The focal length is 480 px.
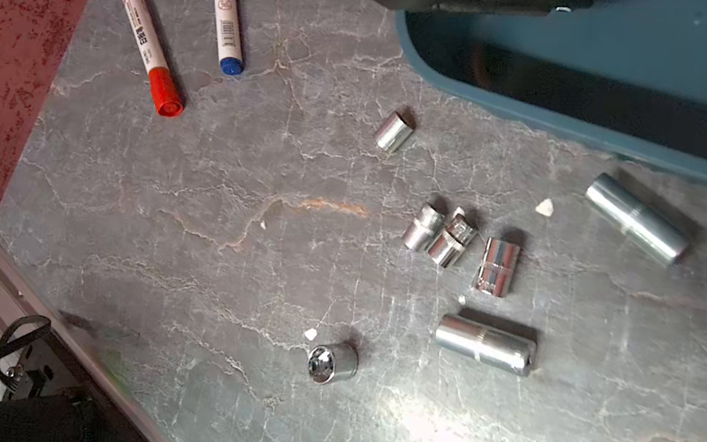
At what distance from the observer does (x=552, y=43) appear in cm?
23.6

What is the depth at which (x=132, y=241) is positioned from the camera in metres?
0.426

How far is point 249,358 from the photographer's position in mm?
332

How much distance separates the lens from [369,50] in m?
0.315

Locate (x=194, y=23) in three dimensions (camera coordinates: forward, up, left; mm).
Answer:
(430, 152, 124)

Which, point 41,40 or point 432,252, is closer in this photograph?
point 432,252

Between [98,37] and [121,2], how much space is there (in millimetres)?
39

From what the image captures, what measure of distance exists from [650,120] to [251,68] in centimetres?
28.3

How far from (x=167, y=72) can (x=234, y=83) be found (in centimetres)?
7.2

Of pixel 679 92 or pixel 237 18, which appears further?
pixel 237 18

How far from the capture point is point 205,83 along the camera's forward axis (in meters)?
0.408

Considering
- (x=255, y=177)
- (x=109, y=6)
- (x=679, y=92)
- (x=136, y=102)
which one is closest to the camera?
(x=679, y=92)

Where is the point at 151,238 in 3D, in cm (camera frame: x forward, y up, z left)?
(41.3, -1.2, 14.9)

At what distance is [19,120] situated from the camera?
0.603 meters

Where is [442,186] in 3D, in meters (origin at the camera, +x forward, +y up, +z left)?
(0.267, 0.019, -0.052)

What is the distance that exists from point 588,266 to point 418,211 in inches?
3.94

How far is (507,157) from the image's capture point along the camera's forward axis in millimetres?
246

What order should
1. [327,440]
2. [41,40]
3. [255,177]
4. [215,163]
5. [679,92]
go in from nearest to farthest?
[679,92] → [327,440] → [255,177] → [215,163] → [41,40]

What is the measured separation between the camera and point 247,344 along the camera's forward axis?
0.335 metres

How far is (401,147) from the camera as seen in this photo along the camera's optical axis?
0.945 ft

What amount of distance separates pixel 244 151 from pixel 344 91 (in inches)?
3.58

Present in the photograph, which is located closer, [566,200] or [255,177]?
[566,200]

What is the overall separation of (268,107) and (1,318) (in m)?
0.341
